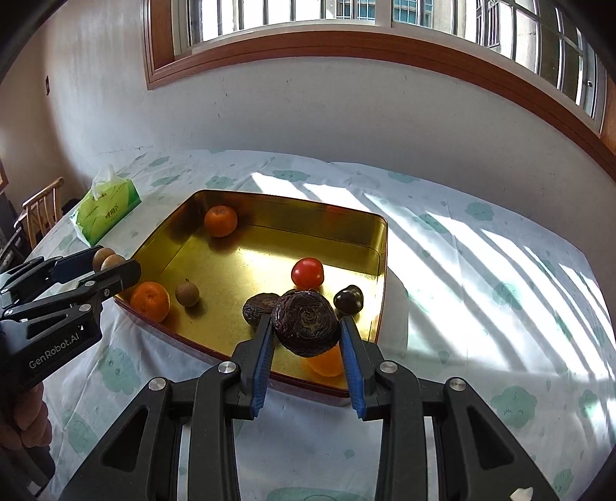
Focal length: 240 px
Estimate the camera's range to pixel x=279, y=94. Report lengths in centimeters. About 47.9 centimeters from the camera.
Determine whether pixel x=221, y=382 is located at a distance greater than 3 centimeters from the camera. yep
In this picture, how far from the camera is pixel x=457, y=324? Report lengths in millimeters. Estimated at 197 millimeters.
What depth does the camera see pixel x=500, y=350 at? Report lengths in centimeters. It's about 17.0 centimeters away.
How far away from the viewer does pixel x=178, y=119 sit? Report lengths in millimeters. It's about 613 millimeters away.
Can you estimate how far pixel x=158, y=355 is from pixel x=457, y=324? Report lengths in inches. Around 11.4 inches, point to point.
